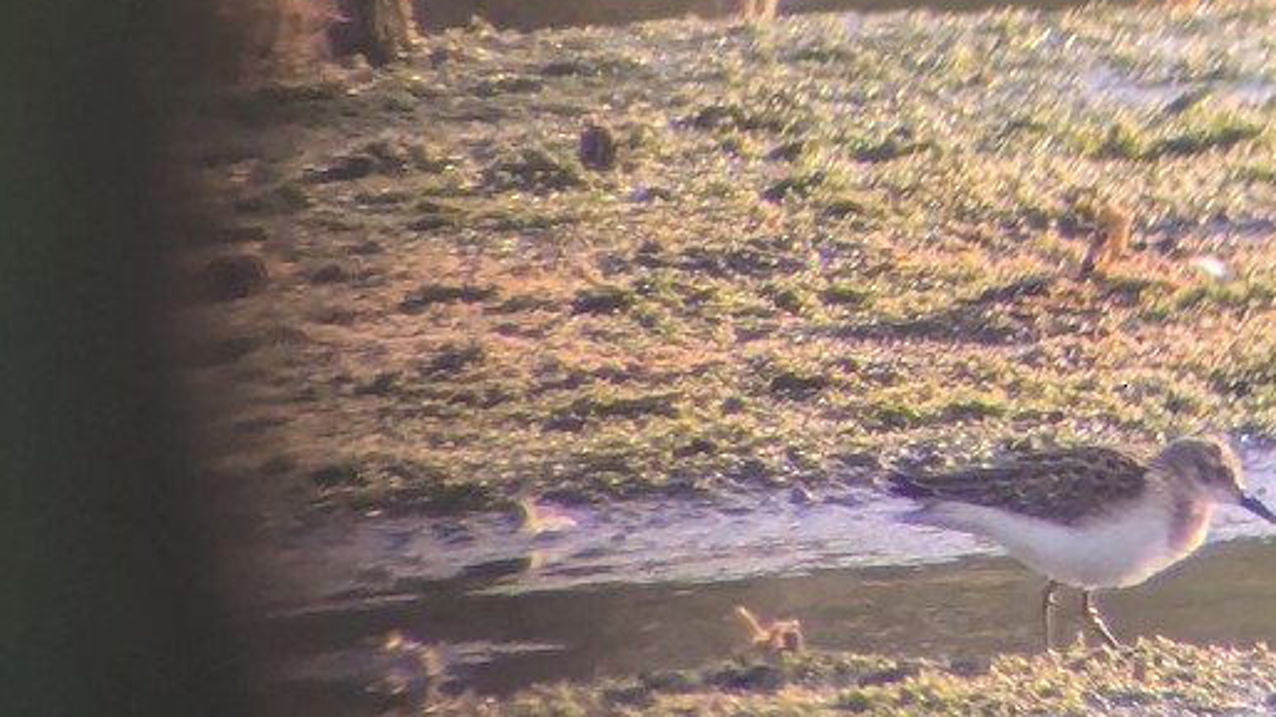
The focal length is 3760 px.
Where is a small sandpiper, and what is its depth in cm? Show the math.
Position in the image: (1088, 512)
Opposite edges: (919, 514), (1269, 509)
Size in pixels = √((1269 − 919)² + (514 − 509)²) = 350 px
True size ≈ 13.5 cm
Distance from the camera = focal length × true size ÷ size in pixels = 3760 × 13.5 ÷ 350 = 145.0 cm
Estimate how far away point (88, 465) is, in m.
1.432
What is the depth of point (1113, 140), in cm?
144.3
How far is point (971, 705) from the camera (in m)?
1.445
